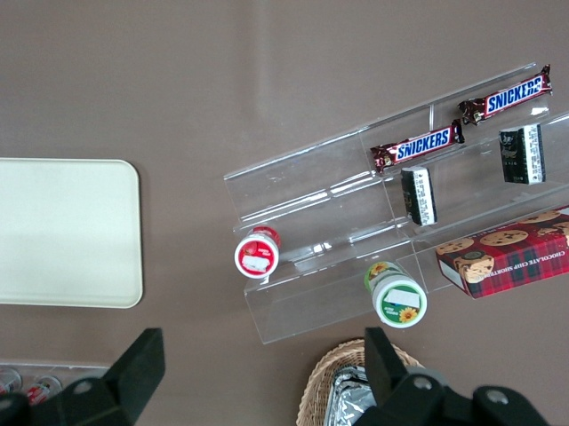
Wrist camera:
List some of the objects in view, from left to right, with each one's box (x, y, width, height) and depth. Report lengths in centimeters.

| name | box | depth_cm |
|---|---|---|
| clear plastic organizer | [225, 64, 344, 279] | 56.3 |
| wicker basket | [296, 339, 127, 87] | 57.7 |
| silver foil packet | [324, 366, 52, 60] | 51.5 |
| white cup green lid | [365, 262, 62, 66] | 34.5 |
| chocolate bar | [371, 120, 93, 53] | 48.1 |
| chocolate bar | [401, 166, 36, 59] | 42.7 |

